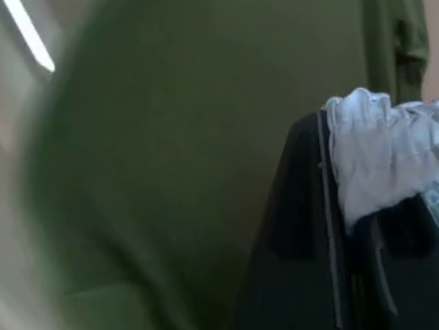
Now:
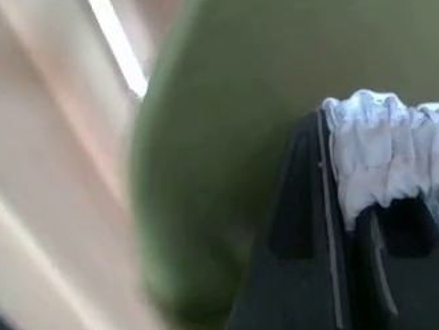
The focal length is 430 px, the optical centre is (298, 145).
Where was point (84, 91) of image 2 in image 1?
[12, 111]
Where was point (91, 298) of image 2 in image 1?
[27, 321]
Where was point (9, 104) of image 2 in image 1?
out of view
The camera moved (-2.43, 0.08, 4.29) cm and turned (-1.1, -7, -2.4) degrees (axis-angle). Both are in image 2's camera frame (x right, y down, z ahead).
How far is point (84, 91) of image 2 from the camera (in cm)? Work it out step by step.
Same point in image 1: (12, 111)
Lens distortion: small
Corrected for the turn = (12, 111) rotated by (1.1, 7, 2.4) degrees = (84, 95)
Disparity in y = 95 - 91 = 4 px, too small to triangulate
Depth: about 55.6 cm
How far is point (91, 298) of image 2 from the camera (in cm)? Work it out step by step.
Same point in image 1: (27, 321)
Lens distortion: too large to triangulate
Depth: about 79.2 cm
